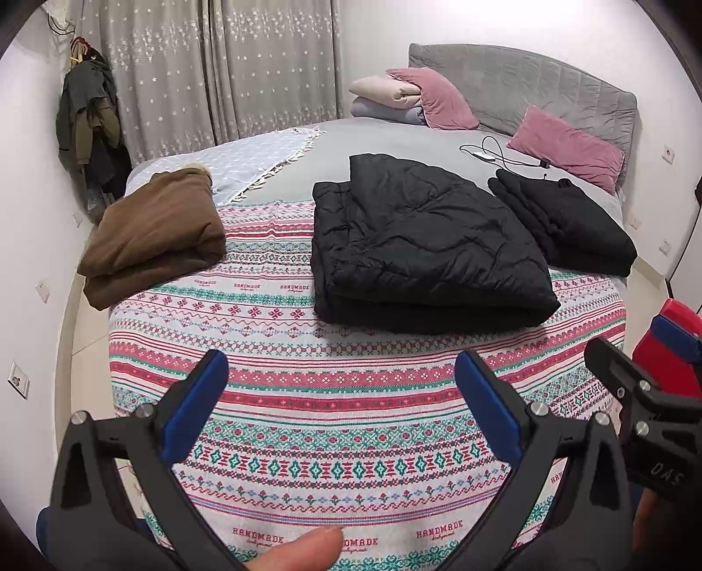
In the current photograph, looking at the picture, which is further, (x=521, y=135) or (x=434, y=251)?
(x=521, y=135)

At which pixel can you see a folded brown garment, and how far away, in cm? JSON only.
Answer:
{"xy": [152, 233], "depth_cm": 32.5}

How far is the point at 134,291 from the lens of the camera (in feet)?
1.038

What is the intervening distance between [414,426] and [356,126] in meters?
1.408

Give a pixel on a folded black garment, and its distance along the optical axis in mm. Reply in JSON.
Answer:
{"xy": [565, 224], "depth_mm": 377}

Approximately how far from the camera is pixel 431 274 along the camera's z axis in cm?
25.9

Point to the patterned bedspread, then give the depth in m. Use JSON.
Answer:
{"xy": [334, 422], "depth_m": 0.221}

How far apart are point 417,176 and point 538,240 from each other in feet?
0.927

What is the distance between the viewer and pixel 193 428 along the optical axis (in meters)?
0.074

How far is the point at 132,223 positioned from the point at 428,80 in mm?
1738

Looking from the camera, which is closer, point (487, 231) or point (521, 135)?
point (487, 231)

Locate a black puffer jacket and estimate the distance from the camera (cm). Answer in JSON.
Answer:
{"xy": [420, 245], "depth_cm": 29.2}

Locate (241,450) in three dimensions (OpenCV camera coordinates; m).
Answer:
(-0.089, 0.150, 0.193)

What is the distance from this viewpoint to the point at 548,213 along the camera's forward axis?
42.4cm

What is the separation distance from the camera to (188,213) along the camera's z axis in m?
0.362

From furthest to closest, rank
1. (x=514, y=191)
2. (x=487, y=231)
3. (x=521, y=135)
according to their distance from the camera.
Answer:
(x=521, y=135), (x=514, y=191), (x=487, y=231)

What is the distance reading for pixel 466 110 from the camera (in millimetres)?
1352

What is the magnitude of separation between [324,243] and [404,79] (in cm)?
163.3

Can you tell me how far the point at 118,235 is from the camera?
1.033ft

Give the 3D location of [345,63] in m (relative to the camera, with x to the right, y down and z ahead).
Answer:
(0.027, -2.169, 2.064)

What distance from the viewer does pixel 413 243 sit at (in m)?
0.299
